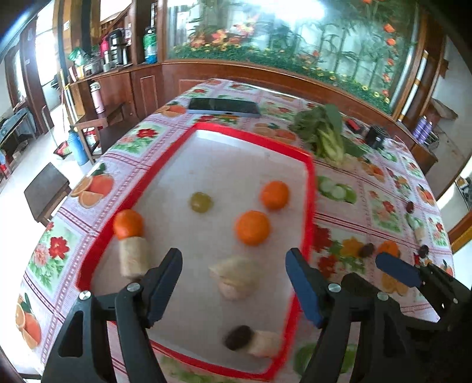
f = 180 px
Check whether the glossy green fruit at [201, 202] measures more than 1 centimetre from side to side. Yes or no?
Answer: Yes.
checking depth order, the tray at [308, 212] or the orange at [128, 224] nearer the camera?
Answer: Should be the orange.
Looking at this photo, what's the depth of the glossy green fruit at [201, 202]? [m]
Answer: 0.199 metres or so.
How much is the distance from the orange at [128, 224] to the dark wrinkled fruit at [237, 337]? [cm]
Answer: Around 14.5 centimetres, point to point.
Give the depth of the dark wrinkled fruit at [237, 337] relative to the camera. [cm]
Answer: Depth: 12.0 centimetres.
